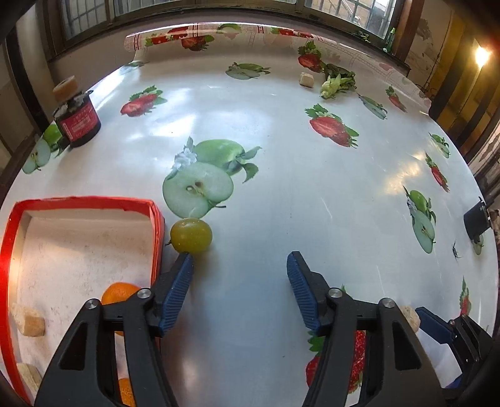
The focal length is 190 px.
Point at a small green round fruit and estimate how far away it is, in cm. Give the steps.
Pixel: (191, 235)
Edges: (170, 232), (212, 239)
Size in pixels = √((212 - 170)² + (239 - 232)²) = 43 px
True size ≈ 2.9 cm
Distance from the camera = focal length · true size / size in pixels = 190 · 2.9 / 43 = 12.8 cm
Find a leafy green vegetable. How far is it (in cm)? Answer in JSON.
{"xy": [337, 84], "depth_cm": 25.3}
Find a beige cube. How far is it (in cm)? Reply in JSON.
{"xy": [305, 79], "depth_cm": 26.7}
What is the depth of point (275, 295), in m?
0.120
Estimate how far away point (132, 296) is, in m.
0.070
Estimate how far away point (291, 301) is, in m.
0.118
